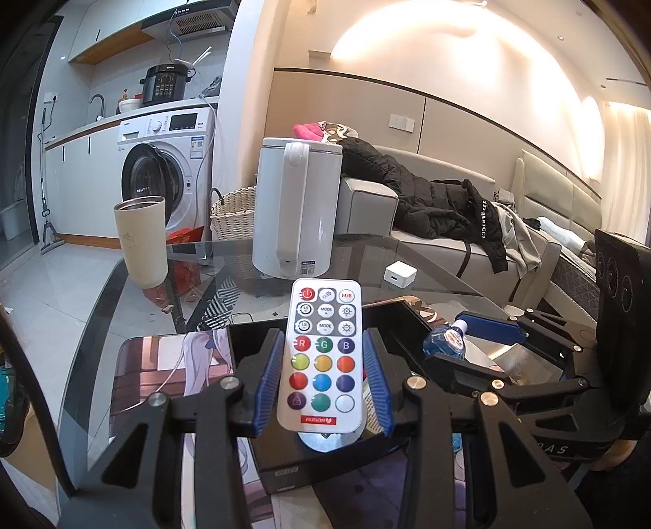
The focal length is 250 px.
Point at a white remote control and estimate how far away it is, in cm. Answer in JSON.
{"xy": [320, 395], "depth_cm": 10.5}
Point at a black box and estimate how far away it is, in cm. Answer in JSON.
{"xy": [285, 463], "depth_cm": 9.7}
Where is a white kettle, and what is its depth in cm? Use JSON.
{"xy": [299, 173], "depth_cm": 28.5}
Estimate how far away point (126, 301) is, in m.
0.282
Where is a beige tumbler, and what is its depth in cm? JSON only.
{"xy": [138, 217], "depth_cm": 26.2}
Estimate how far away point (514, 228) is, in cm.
109.1
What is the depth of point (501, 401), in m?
0.060
